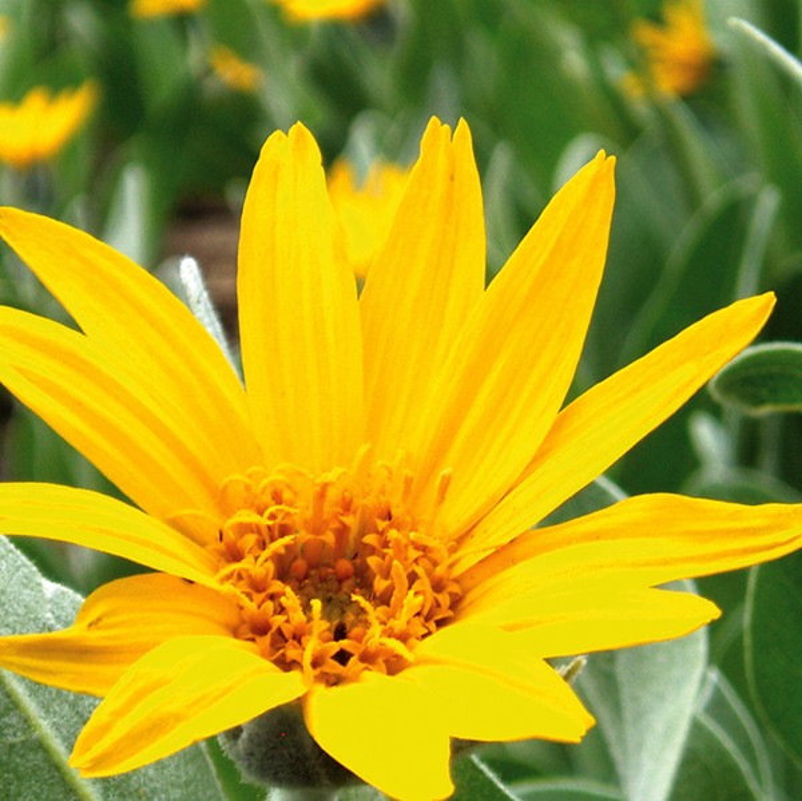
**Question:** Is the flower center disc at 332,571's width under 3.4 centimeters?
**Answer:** yes

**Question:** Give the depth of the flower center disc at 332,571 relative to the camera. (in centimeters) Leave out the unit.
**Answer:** 21.2

